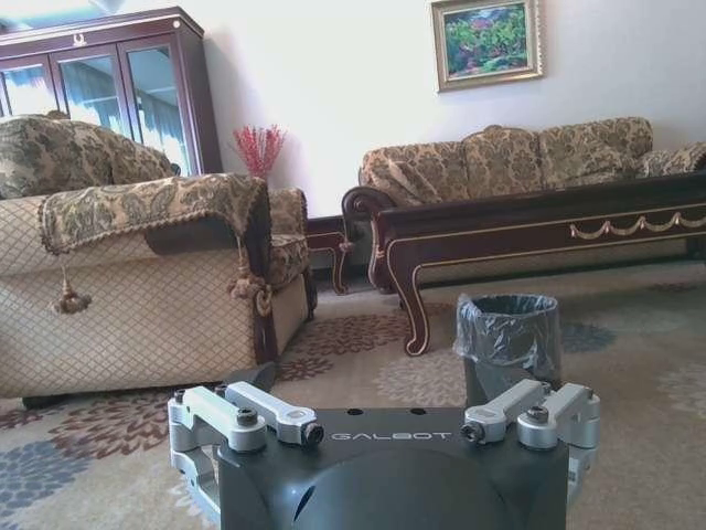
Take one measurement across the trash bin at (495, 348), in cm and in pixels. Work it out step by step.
True span ≈ 22.4 cm
Edges: (455, 351), (559, 345)
Apparent span = sqrt((559 - 455)^2 + (351 - 345)^2) = 104 px
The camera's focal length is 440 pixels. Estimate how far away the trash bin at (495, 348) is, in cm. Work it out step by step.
Distance = focal length * true span / apparent span = 440 * 22.4 / 104 = 94.8 cm
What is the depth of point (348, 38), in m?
3.36
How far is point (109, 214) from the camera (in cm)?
115.4
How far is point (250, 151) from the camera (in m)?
3.31
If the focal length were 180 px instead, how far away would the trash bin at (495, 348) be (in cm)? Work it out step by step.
Distance = focal length * true span / apparent span = 180 * 22.4 / 104 = 38.8 cm
